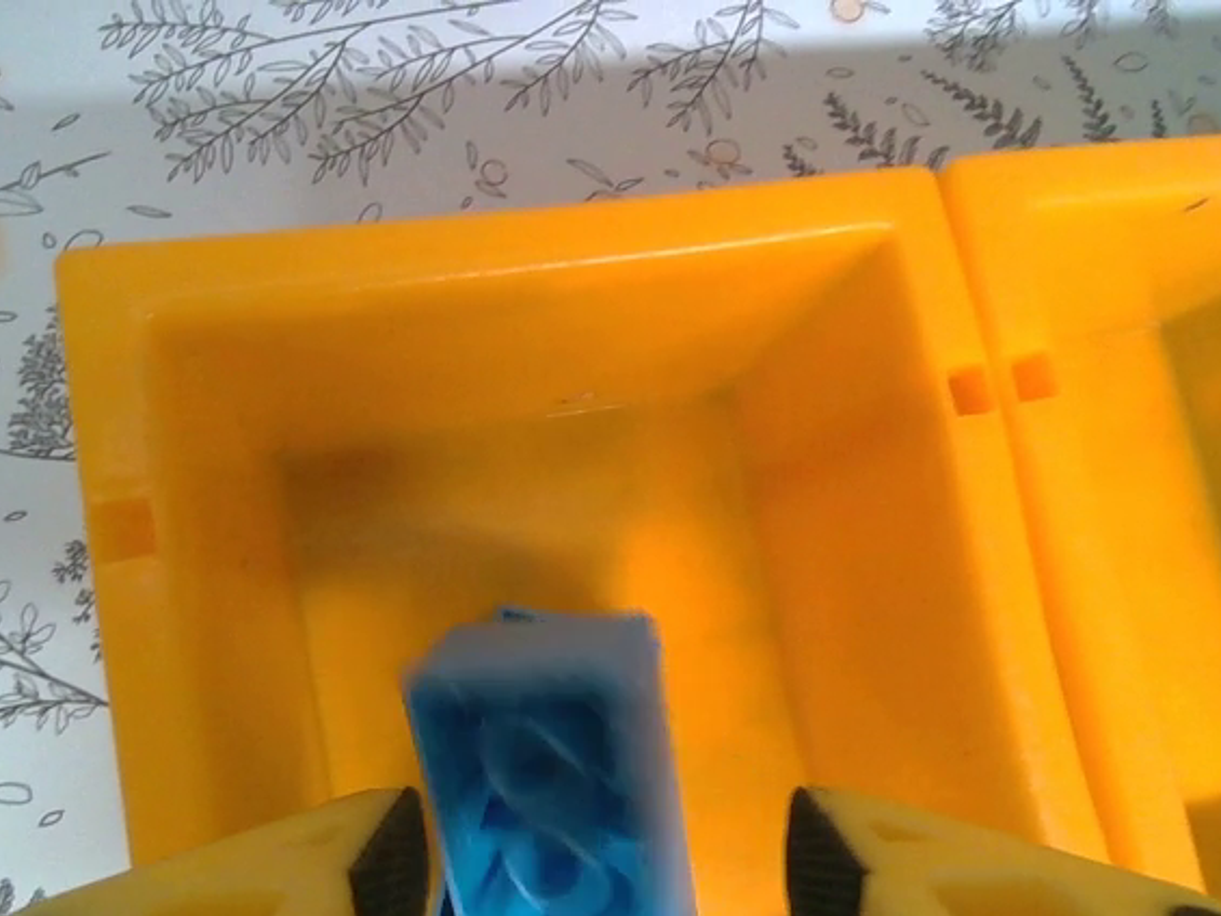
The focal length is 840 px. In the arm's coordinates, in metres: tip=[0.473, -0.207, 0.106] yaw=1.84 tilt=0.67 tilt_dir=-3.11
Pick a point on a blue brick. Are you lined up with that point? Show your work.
Blue brick: pixel (565, 845)
Going straight down, the gripper lands at: (570, 796)
Offset right in the picture ≈ -0.001 m
Offset up in the picture ≈ -0.007 m
Picture right, in the arm's axes = (cos(yaw), sin(yaw)) = (cos(1.84), sin(1.84)) = (-0.266, 0.964)
Picture up, in the arm's axes = (-sin(yaw), cos(yaw)) = (-0.964, -0.266)
Move = offset right × picture right + offset up × picture up = -0.001 × (-0.266, 0.964) + (-0.007) × (-0.964, -0.266) = (0.007, 0.001) m
Goal = tip + move = (0.473, -0.207) + (0.007, 0.001) = (0.480, -0.206) m
Distance to move = √(0.007² + 0.001²) = 0.007 m
Lined up (within 0.02 m)? 0.007 < 0.02, so yes
